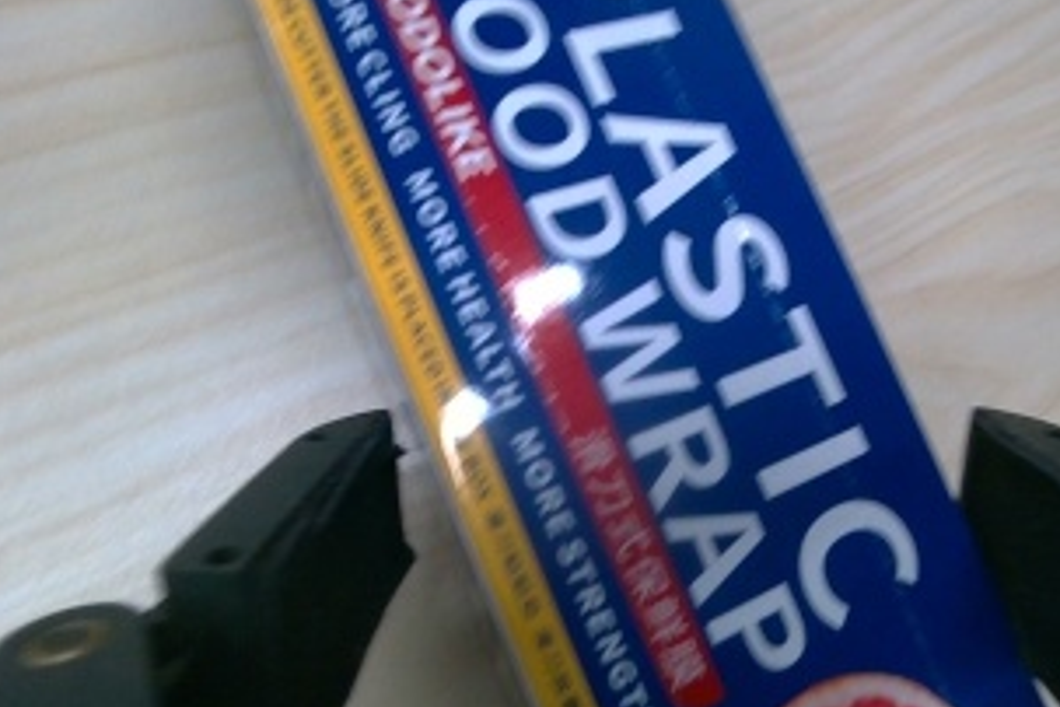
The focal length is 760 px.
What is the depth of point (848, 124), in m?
0.151
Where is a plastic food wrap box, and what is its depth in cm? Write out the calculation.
Pixel: (746, 607)
Edges: (451, 500), (864, 318)
Span in pixels = sqrt((864 - 451)^2 + (500 - 318)^2) = 451 px
Real span: about 5.3 cm
Depth = focal length * real span / span in pixels = 760 * 5.3 / 451 = 8.9 cm
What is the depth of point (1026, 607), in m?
0.080
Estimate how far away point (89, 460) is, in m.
0.111
